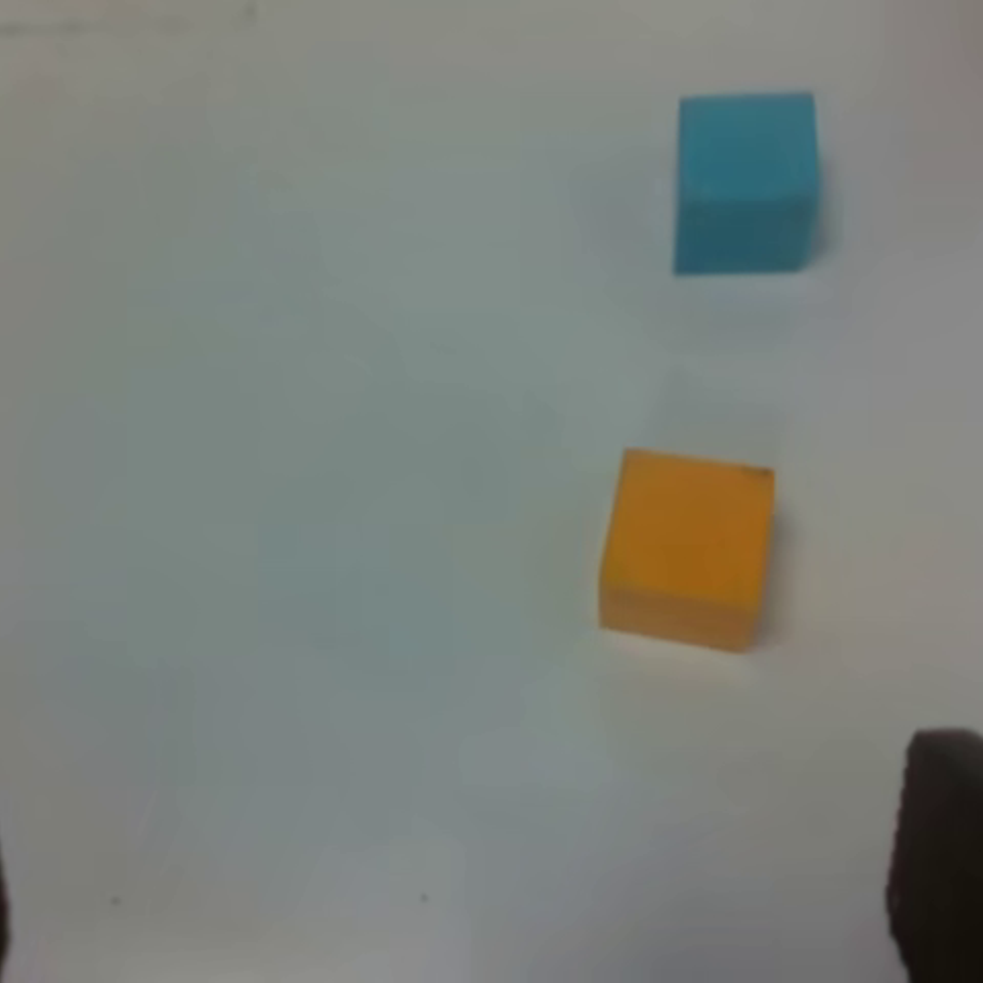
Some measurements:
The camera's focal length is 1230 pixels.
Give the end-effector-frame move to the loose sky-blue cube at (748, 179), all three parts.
103 millimetres to the right, 21 millimetres up and 275 millimetres forward in the hand's frame.
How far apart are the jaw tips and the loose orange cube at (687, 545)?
It's 216 millimetres.
